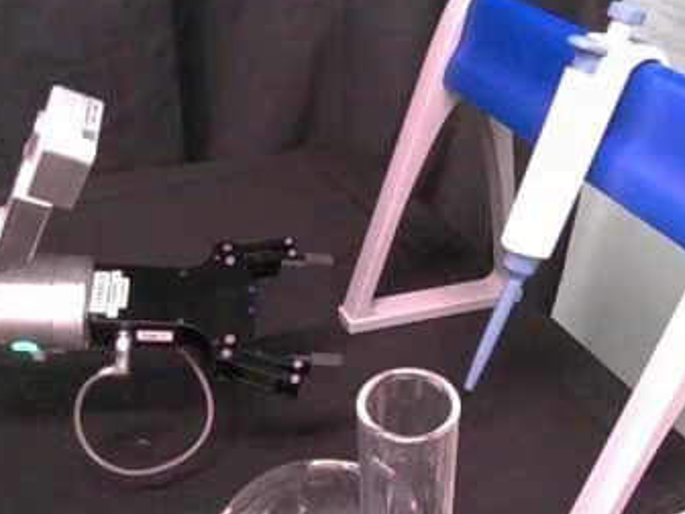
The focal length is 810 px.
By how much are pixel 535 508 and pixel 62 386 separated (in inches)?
13.33

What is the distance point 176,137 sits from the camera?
2.869 feet

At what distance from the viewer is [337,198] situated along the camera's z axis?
856mm

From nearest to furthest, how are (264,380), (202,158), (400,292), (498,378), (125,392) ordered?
(264,380), (125,392), (498,378), (400,292), (202,158)

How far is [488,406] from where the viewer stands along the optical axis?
0.59 meters

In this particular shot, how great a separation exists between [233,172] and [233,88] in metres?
0.09

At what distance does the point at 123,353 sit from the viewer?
46.0 cm

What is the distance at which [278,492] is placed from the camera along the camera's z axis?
0.36 metres

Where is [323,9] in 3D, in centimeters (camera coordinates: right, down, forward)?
(-2.0, -26.1, 86.5)

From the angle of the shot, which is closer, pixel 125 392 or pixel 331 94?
pixel 125 392

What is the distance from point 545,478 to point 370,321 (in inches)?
7.60

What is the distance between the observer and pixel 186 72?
33.65 inches

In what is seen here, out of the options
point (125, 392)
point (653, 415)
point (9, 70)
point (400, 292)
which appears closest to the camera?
point (653, 415)

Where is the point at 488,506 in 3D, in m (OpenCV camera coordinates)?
(0.094, 0.161, 0.509)

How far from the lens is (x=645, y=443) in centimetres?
38.7

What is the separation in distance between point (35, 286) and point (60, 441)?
0.13 metres

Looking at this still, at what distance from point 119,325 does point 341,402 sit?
18.5 cm

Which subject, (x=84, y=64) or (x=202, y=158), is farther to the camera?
(x=202, y=158)

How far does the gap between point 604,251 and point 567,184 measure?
2.115 feet

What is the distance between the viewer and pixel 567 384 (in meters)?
0.61

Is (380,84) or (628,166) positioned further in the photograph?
(380,84)

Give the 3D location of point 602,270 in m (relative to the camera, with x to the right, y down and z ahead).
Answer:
(0.338, 0.018, 1.044)

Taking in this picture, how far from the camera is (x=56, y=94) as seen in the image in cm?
36.8
